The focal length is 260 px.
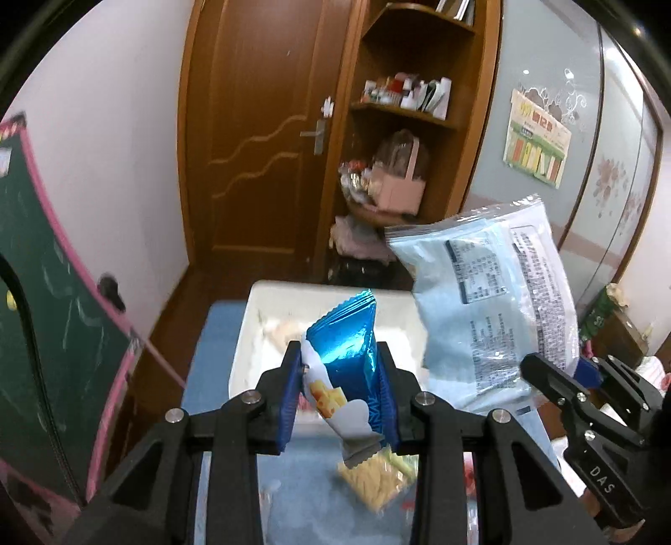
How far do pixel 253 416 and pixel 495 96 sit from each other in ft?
3.276

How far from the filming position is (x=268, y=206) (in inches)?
55.32

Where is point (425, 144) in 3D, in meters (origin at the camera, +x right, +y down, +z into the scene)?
(0.371, -0.564, 0.881)

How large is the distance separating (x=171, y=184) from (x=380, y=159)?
1.094 metres

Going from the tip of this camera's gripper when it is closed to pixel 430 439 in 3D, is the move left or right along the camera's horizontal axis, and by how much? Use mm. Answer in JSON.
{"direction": "right", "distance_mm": 27}

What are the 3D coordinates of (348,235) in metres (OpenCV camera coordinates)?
(0.072, -0.240, 1.245)

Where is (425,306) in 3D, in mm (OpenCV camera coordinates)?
(60, 14, 161)

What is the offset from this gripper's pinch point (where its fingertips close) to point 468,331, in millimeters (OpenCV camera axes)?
(84, -6, 12)

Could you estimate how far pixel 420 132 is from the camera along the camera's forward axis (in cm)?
90.4

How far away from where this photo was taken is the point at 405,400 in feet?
0.254

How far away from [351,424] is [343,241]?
3.748ft

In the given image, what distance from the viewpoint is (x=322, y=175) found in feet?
4.339

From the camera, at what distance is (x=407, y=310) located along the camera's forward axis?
1.632ft

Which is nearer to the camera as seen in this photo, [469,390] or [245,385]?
[469,390]

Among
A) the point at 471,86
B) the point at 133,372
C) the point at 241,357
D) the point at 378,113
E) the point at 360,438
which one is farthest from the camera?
the point at 378,113

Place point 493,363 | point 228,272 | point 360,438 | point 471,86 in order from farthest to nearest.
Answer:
point 228,272 > point 471,86 > point 493,363 > point 360,438

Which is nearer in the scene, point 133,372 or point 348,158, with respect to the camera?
point 133,372

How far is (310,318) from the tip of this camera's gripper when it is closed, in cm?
36.8

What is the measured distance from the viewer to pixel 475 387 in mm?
137

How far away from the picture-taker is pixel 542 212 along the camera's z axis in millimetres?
140

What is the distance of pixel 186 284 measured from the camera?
1463 millimetres

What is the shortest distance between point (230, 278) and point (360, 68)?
1.470m

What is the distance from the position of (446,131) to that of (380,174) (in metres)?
0.328

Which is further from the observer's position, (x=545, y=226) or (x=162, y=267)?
(x=162, y=267)

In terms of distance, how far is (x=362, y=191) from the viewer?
3.697 ft

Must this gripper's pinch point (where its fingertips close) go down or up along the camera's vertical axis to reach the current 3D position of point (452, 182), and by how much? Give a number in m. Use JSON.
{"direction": "up", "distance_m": 0.376}

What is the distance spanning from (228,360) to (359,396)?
0.370 m
